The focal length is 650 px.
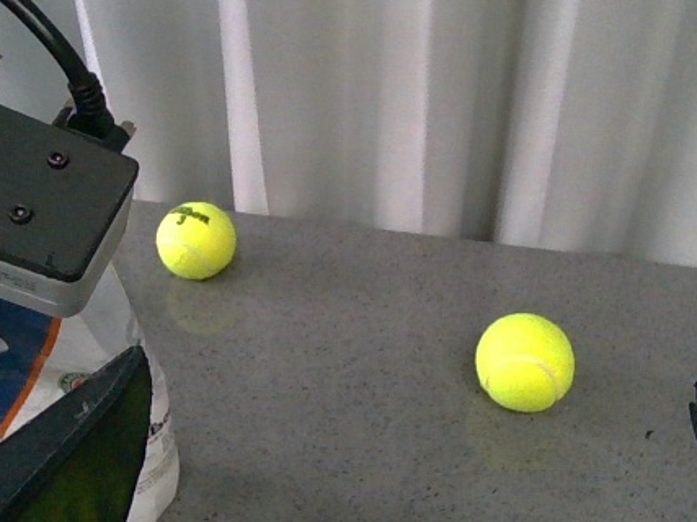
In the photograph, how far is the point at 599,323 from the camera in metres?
0.552

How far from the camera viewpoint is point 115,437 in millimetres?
89

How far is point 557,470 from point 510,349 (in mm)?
82

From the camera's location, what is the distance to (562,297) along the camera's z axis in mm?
583

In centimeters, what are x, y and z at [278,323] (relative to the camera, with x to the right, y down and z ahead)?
(-5.8, 5.2, 54.8)

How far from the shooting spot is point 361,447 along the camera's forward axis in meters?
0.441

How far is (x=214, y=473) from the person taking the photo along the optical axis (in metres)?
0.424

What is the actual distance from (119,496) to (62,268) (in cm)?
9.9

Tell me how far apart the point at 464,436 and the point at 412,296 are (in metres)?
0.162

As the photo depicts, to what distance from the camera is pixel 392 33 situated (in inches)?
22.13

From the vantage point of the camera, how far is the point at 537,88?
561mm

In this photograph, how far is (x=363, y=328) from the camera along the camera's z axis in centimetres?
54.4

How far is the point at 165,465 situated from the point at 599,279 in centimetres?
42.3

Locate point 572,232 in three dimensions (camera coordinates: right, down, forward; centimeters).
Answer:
(22.3, -2.9, 64.2)

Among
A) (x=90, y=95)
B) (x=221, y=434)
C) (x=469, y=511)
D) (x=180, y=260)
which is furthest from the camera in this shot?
(x=180, y=260)

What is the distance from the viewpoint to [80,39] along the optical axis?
0.639 m

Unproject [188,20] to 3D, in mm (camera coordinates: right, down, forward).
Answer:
(-155, -234, 620)

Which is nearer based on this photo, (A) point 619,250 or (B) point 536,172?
(B) point 536,172

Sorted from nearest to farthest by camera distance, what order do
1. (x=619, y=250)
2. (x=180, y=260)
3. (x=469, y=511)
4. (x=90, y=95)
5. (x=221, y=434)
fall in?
(x=90, y=95)
(x=469, y=511)
(x=221, y=434)
(x=180, y=260)
(x=619, y=250)

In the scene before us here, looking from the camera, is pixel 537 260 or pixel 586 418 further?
pixel 537 260

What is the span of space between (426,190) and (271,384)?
25.6 cm

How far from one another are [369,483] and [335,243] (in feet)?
0.941
